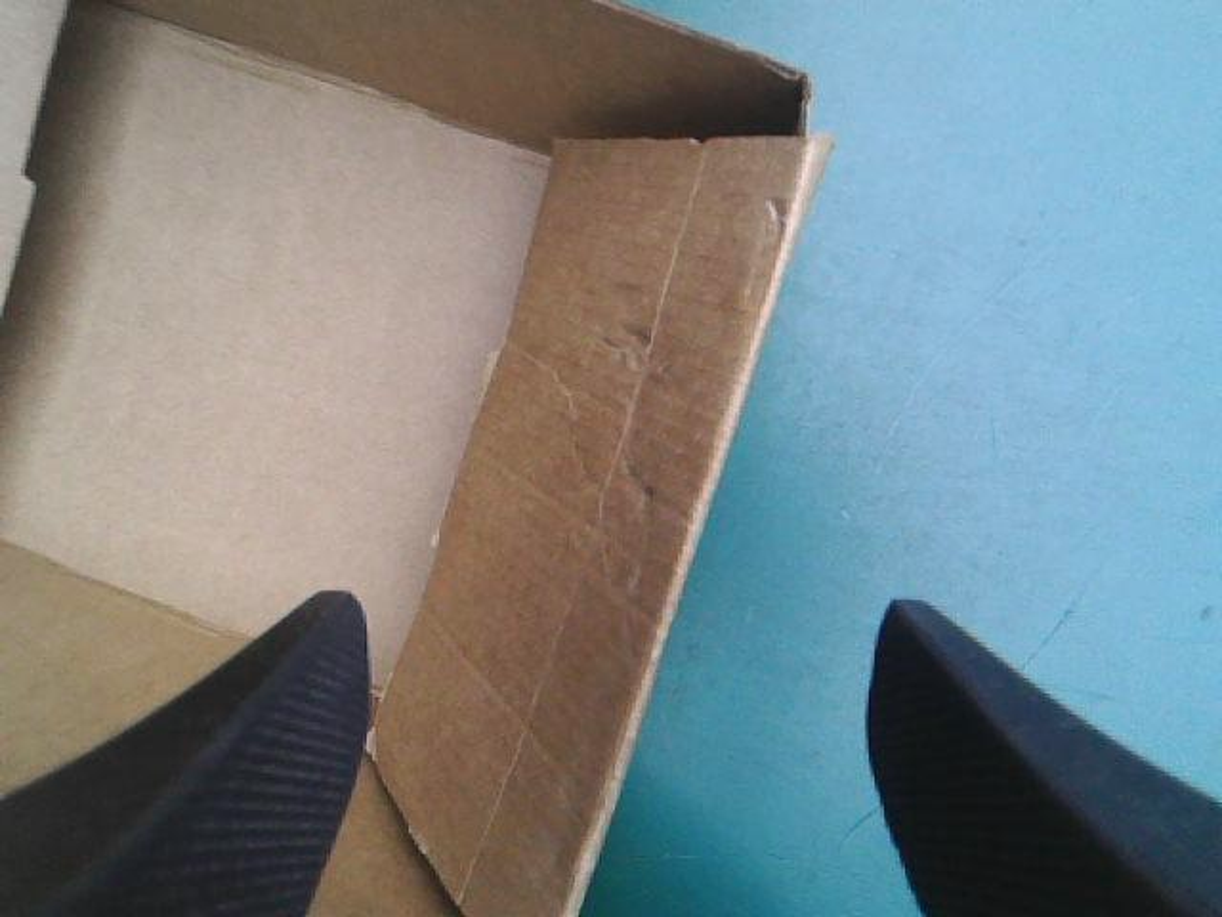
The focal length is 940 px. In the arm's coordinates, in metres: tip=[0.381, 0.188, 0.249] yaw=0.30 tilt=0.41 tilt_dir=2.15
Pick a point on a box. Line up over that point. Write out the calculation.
Box: pixel (392, 295)
Going straight down, the gripper lands at: (674, 539)
Error right in the image ≈ -0.085 m
Error up in the image ≈ 0.072 m
Image right, in the arm's axes = (cos(yaw), sin(yaw)) = (cos(0.30), sin(0.30)) = (0.955, 0.296)
Image up, in the arm's axes = (-sin(yaw), cos(yaw)) = (-0.296, 0.955)
Move = error right × image right + error up × image up = -0.085 × (0.955, 0.296) + 0.072 × (-0.296, 0.955) = (-0.102, 0.044) m
New position = tip + move = (0.381, 0.188) + (-0.102, 0.044) = (0.279, 0.232) m
Distance to move = √((-0.102)² + 0.044²) = 0.111 m
Already lined up (within 0.02 m)? 0.111 ≥ 0.02, so no
